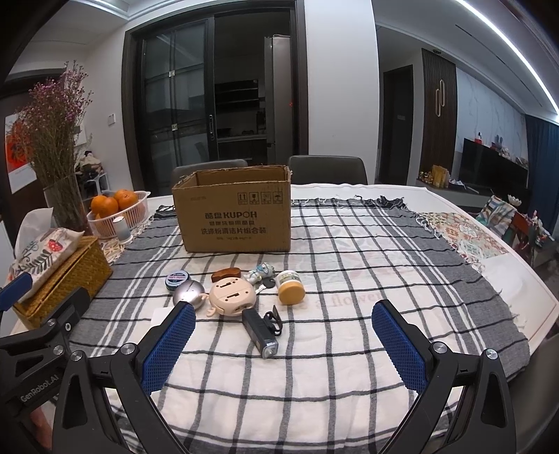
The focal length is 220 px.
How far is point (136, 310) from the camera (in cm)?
29.9
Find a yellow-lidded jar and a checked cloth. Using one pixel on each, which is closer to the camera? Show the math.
Yellow-lidded jar: at (288, 281), depth ≈ 31.4 cm
Checked cloth: at (331, 391), depth ≈ 19.8 cm
Comparison: 19.8 < 31.4
Closer to the camera: checked cloth
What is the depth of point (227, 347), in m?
0.26
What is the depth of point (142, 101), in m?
1.29
